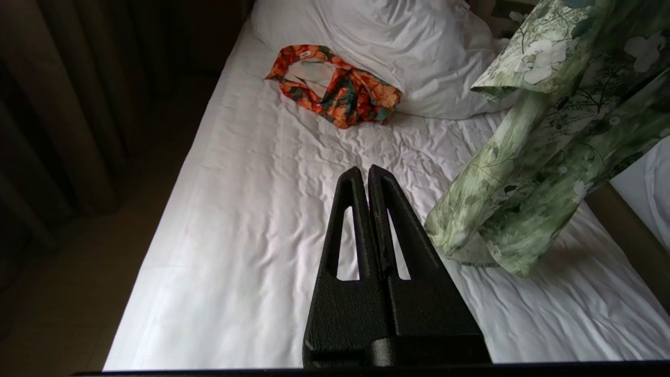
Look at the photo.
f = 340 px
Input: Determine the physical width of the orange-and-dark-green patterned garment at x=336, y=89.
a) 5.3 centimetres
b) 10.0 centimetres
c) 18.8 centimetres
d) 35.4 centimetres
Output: c
